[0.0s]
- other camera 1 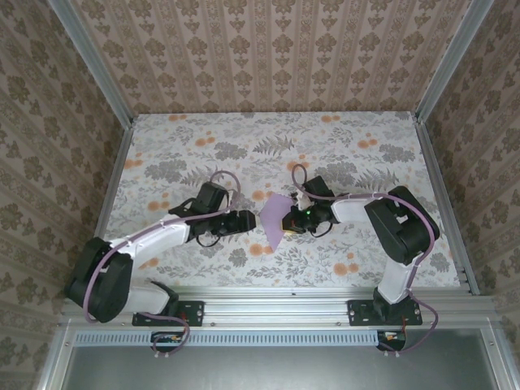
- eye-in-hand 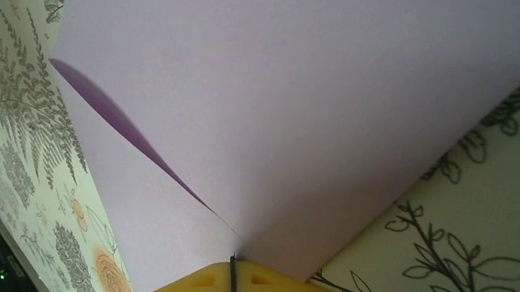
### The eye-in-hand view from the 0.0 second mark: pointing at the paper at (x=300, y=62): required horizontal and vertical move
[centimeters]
Right: 1.1 centimetres and up: 5.8 centimetres.

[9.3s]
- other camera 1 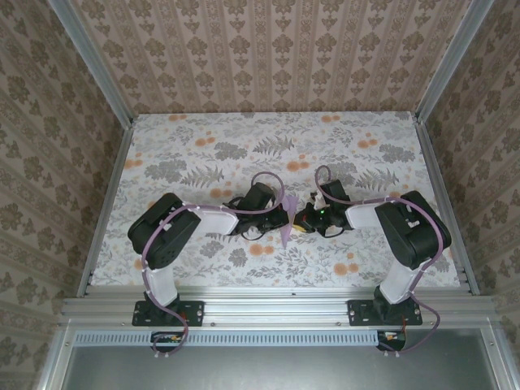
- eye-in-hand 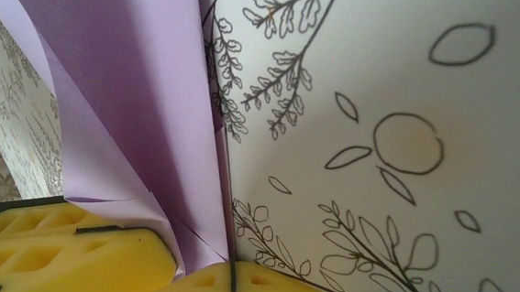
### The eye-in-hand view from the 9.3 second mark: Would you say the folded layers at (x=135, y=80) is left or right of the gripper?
Left.

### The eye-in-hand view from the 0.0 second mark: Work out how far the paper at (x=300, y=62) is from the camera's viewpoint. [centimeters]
Approximately 6.1 centimetres.

